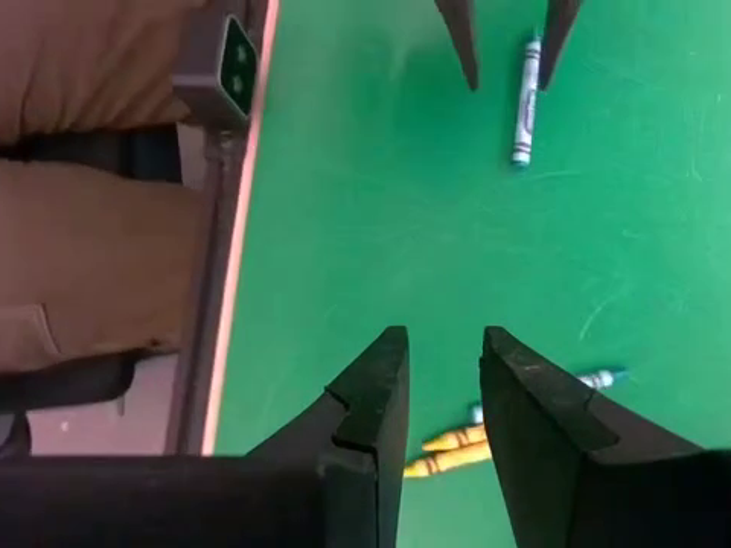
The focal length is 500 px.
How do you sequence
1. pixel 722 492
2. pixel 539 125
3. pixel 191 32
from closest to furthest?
1. pixel 722 492
2. pixel 191 32
3. pixel 539 125

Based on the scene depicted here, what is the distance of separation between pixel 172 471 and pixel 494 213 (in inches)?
10.28

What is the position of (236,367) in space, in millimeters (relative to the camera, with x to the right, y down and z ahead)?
(-68, 50, 273)

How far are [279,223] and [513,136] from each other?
145 millimetres

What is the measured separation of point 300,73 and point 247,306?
14.1cm

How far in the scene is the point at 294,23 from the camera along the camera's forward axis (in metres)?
0.303

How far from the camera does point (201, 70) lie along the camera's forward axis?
0.245 metres

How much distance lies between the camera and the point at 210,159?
28.9 cm

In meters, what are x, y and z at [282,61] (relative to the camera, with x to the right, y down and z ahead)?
(-0.049, -0.127, 0.299)

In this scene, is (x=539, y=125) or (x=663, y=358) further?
(x=539, y=125)

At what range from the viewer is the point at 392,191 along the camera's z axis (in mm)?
283

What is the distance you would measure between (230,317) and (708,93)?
0.312m

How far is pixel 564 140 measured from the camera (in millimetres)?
282

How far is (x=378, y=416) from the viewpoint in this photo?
0.219 feet

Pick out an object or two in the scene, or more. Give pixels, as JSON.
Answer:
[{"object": "blue crayon", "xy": [600, 376]}]

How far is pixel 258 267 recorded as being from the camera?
28.0 centimetres

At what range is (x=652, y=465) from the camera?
0.046 metres

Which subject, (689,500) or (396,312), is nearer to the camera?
(689,500)
